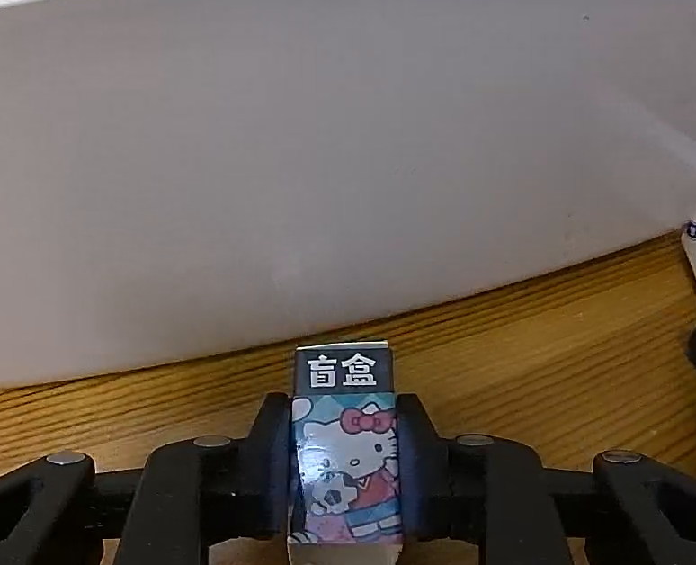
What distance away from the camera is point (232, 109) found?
0.11 metres

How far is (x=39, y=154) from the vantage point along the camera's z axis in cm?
10.6

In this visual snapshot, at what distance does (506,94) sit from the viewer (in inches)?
5.04

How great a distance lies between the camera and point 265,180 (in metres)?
0.13

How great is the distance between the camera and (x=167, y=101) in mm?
105

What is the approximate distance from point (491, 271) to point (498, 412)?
0.04 m

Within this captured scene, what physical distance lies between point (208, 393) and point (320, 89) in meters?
0.10

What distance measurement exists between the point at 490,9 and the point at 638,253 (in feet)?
0.46

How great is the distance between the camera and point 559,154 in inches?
5.94

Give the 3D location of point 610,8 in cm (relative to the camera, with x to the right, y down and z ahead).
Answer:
(5.2, -5.4, 11.8)

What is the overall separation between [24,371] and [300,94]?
10.5 cm

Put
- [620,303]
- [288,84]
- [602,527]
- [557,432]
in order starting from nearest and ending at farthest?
[602,527]
[288,84]
[557,432]
[620,303]

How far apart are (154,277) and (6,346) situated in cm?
4.5

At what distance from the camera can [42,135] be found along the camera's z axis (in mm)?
103

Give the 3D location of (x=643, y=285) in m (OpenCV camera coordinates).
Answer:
(0.099, 0.002, 0.211)

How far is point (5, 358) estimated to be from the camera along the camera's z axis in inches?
6.02

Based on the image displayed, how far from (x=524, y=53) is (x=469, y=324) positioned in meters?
0.10

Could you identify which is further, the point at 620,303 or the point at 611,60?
the point at 620,303

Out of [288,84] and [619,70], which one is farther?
[619,70]

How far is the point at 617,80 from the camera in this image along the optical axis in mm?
136

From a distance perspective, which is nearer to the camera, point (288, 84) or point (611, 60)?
point (288, 84)

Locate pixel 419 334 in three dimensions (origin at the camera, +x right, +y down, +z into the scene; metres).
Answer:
(0.021, 0.015, 0.194)

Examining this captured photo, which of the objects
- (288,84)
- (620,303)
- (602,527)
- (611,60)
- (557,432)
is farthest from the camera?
(620,303)
